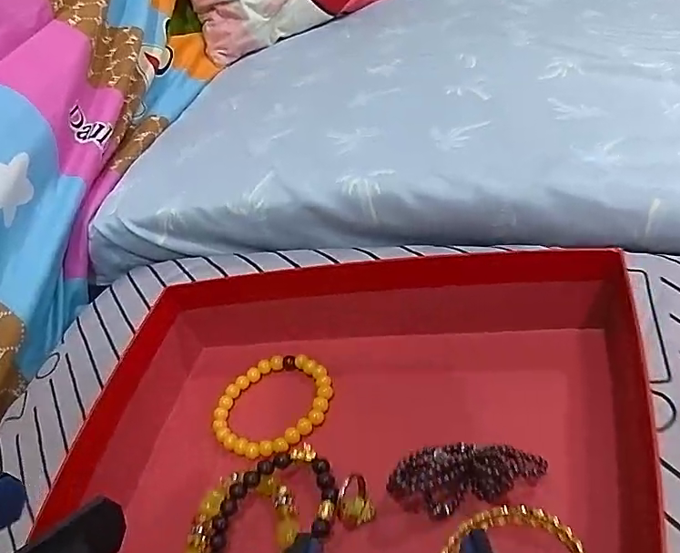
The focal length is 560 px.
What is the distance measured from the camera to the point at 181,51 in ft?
2.466

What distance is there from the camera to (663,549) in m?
0.122

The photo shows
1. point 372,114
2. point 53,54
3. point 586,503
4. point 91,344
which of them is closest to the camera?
point 586,503

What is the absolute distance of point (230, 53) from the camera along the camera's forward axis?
80.2 cm

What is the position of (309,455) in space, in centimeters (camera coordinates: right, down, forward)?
(-1.4, 7.7, 23.7)

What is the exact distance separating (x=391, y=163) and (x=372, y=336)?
0.140 metres

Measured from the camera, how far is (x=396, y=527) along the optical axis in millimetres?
208

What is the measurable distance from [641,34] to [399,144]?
34.8 centimetres

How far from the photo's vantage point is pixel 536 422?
227 mm

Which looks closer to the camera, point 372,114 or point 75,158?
point 372,114

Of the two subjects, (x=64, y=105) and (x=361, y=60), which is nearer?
(x=64, y=105)

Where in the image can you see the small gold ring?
[355,505]

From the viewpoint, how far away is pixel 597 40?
51.0 centimetres

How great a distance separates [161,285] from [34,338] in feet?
0.405

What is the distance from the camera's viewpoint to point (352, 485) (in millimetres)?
228

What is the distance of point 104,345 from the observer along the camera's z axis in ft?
1.275

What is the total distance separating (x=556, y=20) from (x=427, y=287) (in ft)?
1.653

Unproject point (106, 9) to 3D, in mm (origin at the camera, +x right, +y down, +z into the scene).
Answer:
(-284, -343, 599)
